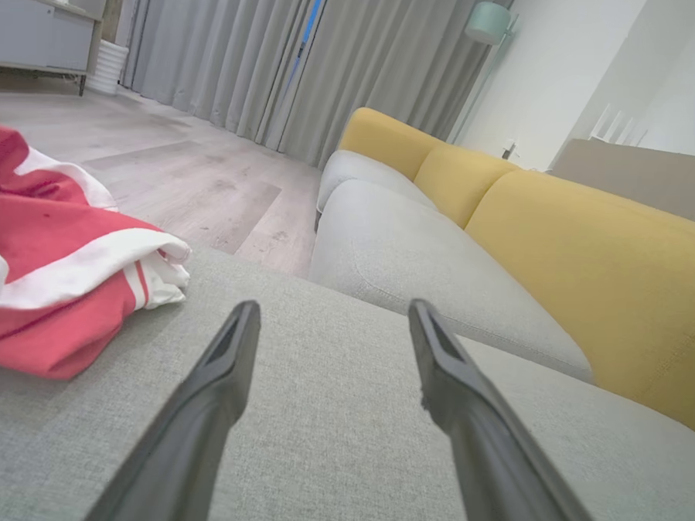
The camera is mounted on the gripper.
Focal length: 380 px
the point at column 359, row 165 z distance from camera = 2.06 m
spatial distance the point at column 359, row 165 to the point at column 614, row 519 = 1.92 m
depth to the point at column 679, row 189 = 1.15 m
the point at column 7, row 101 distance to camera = 1.74 m
